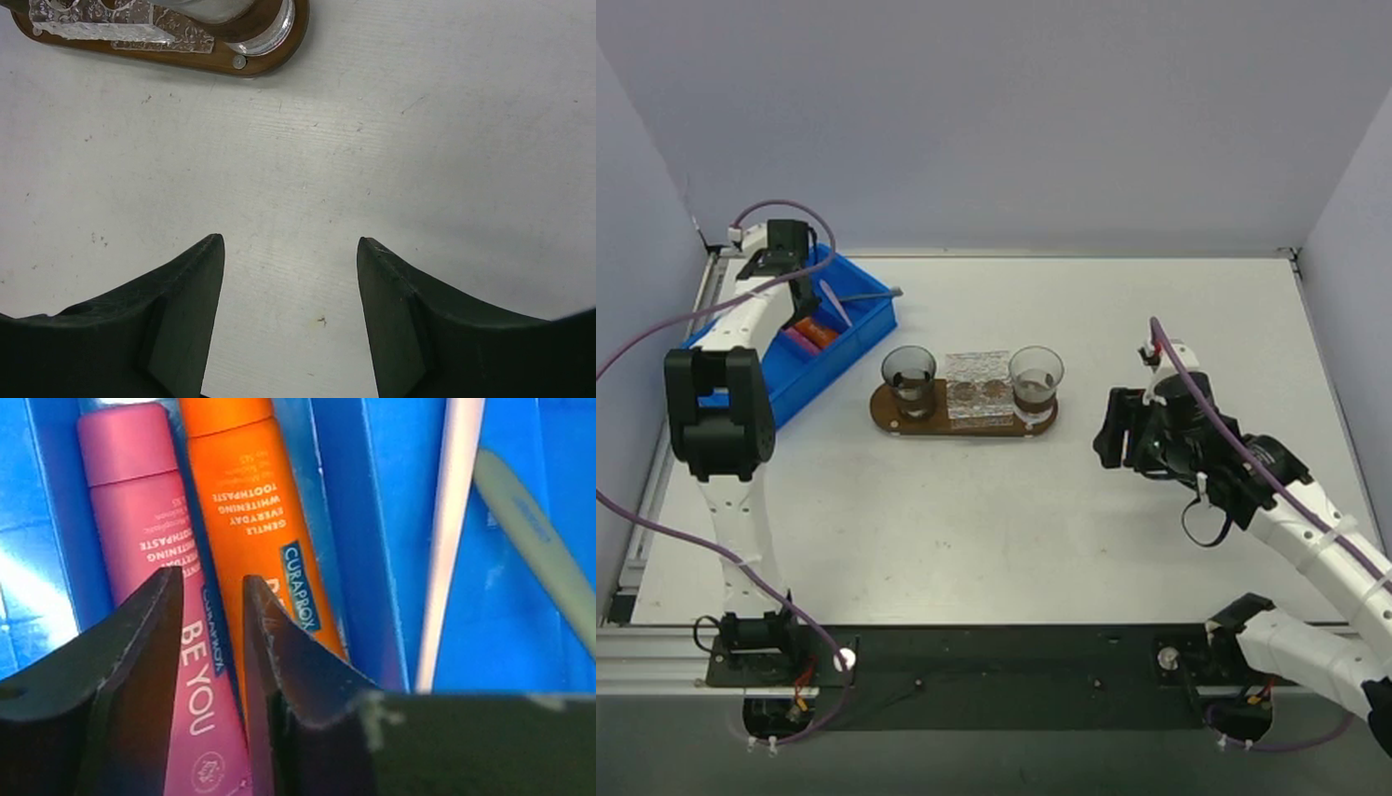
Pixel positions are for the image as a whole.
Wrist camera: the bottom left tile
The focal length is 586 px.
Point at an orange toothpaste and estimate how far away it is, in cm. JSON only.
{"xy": [241, 481], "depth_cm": 18.5}
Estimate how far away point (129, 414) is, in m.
0.180
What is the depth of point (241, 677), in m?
0.197
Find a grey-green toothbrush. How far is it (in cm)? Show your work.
Position in the image: (552, 578)
Edge pixels: (544, 590), (580, 565)
Size in the image = sqrt((580 - 544)^2 + (590 - 565)^2) = 44 px
Physical size: about 1.4 cm
Distance = focal length * physical size / size in the image = 586 * 1.4 / 44 = 18.6 cm
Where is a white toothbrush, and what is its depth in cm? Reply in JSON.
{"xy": [458, 452], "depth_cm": 20.7}
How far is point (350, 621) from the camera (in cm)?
21.3
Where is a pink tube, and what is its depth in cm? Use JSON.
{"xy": [147, 511], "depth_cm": 18.2}
